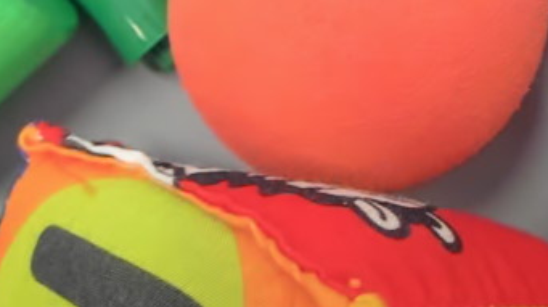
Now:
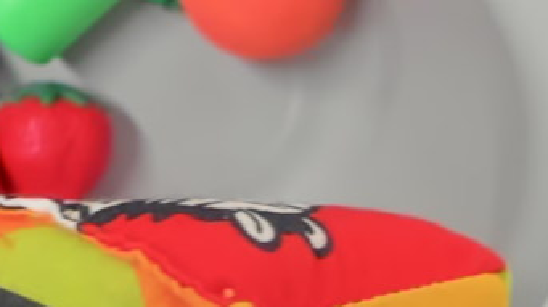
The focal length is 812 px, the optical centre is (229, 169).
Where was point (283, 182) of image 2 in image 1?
out of view
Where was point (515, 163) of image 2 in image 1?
out of view
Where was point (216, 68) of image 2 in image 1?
hidden
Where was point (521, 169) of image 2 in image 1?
out of view
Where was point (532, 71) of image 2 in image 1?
out of view
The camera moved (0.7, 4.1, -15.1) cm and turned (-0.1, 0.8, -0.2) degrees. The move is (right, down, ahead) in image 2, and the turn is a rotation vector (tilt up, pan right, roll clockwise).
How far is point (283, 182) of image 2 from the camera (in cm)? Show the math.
In image 1: out of view, so can't triangulate
Depth by eye ≈ 34.0 cm
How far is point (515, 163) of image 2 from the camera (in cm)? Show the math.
In image 1: out of view, so can't triangulate
Depth by eye ≈ 22.5 cm
